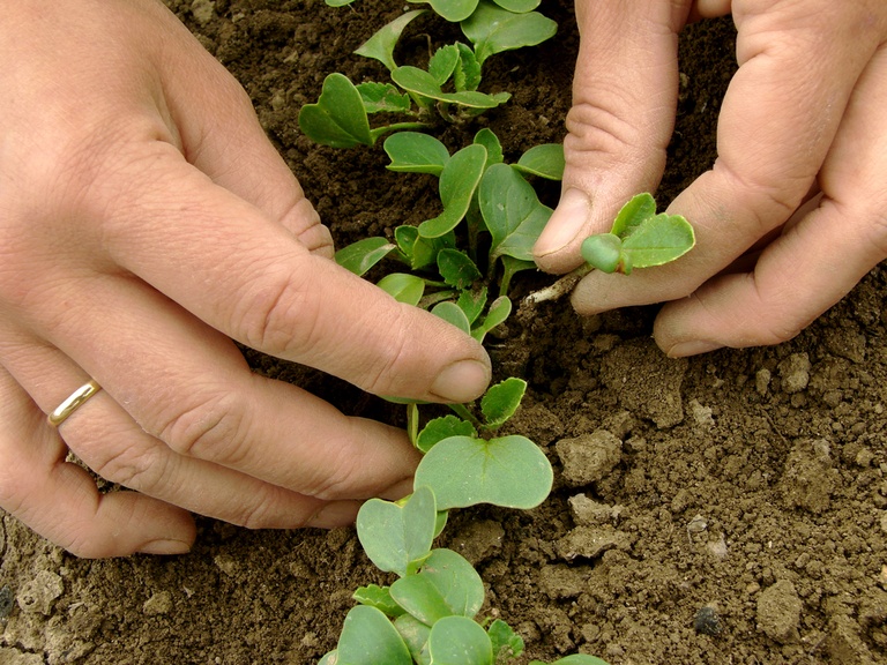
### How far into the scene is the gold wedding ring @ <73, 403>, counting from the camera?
304 millimetres

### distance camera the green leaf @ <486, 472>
283 millimetres

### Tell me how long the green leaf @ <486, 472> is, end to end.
30 millimetres

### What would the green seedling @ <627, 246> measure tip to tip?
38 millimetres

